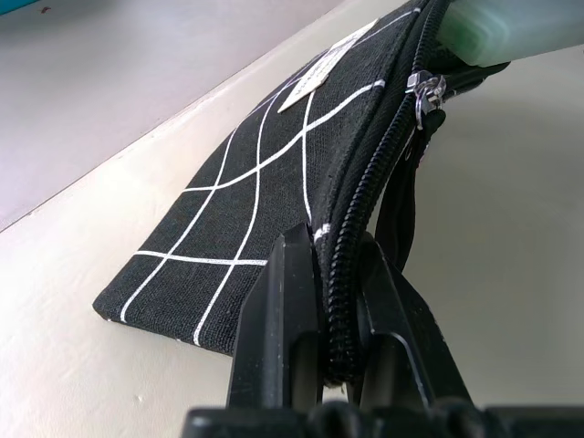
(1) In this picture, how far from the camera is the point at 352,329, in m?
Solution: approx. 0.07 meters
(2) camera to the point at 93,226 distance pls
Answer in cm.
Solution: approx. 15 centimeters
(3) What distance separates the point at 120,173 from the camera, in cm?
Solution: approx. 17 centimeters
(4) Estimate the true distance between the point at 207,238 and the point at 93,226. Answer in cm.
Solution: approx. 5 centimeters
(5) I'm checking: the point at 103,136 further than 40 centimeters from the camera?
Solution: nope
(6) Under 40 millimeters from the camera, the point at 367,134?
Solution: nope
